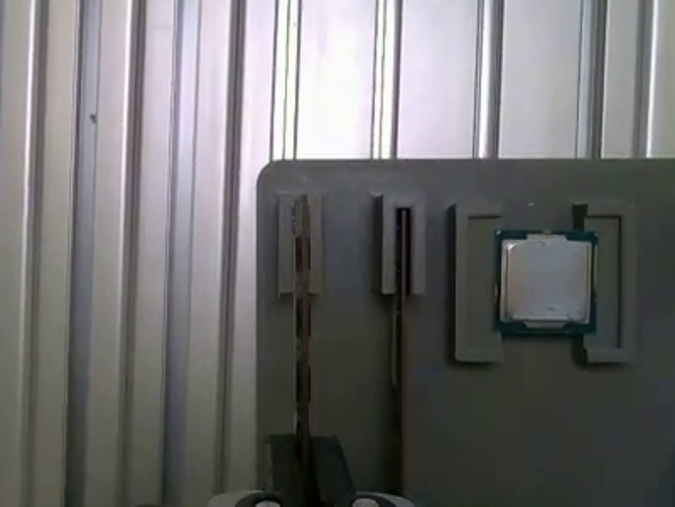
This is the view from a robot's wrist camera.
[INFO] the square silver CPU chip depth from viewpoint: 237 millimeters
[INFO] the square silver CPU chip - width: 34 millimeters
